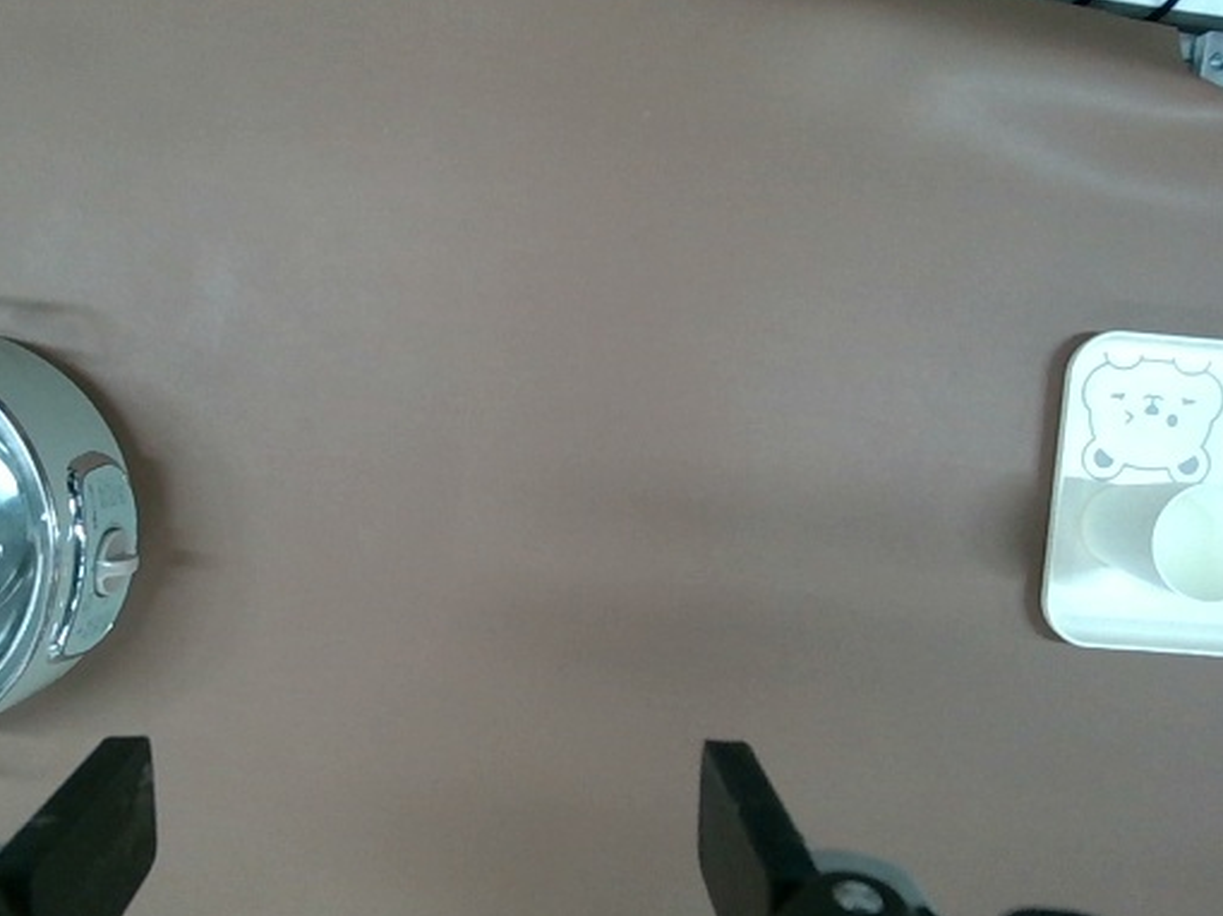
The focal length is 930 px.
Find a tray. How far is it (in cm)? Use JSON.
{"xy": [1113, 576], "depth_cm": 64.7}
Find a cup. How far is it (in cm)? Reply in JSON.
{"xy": [1195, 550], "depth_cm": 56.4}
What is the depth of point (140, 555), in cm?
63.1
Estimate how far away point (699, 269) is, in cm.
63.6
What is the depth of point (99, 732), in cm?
63.5
